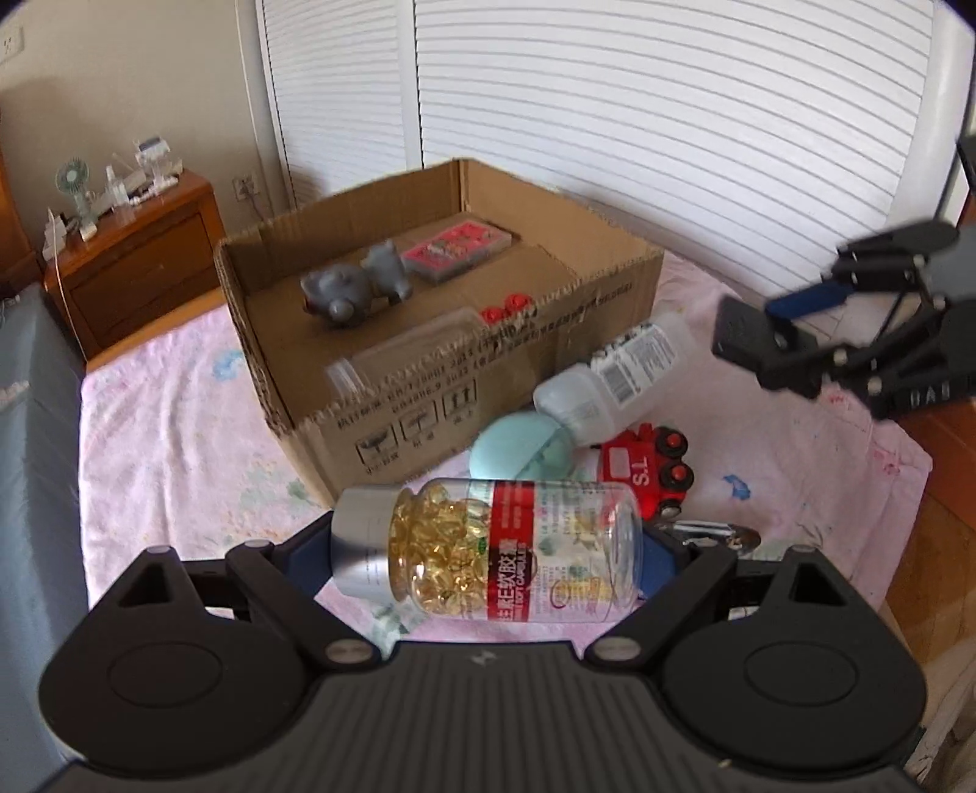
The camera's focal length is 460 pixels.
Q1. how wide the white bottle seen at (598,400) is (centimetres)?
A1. 4.2cm

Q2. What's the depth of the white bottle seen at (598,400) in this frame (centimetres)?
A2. 21.6cm

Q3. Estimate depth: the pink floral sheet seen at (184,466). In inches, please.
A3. 10.1in

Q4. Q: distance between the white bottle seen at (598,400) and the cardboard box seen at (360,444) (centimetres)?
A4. 11.5cm

